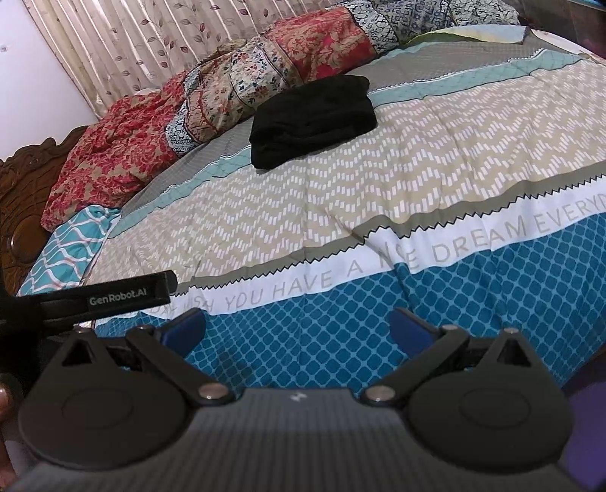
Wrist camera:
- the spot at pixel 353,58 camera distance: 62.4 centimetres.
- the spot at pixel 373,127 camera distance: 40.6 centimetres.
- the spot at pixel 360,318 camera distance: 21.8 centimetres.
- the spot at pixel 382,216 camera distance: 25.8 centimetres.
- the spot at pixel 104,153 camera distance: 90.9 centimetres.
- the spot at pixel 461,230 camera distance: 21.5 centimetres.
